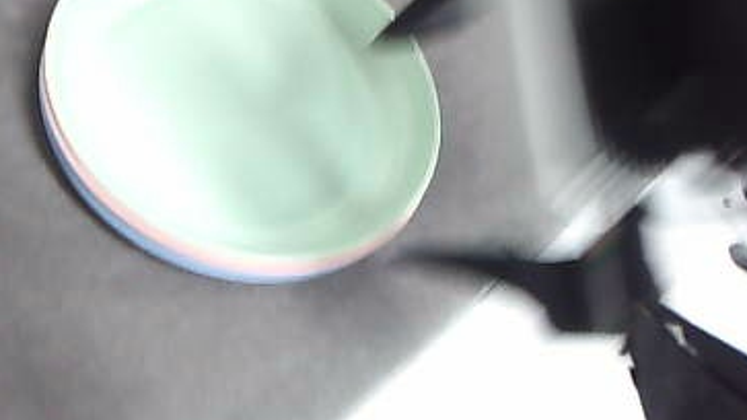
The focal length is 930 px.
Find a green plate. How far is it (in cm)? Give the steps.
Location: (227, 110)
Edges: (41, 65), (439, 140)
Size in pixels = sqrt((439 - 41)^2 + (140 - 65)^2) = 405 px
Physical size ≈ 20.7 cm
Depth = focal length * physical size / size in pixels = 930 * 20.7 / 405 = 47.5 cm
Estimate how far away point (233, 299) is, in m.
0.44
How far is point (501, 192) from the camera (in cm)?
52.5
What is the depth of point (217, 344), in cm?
42.2
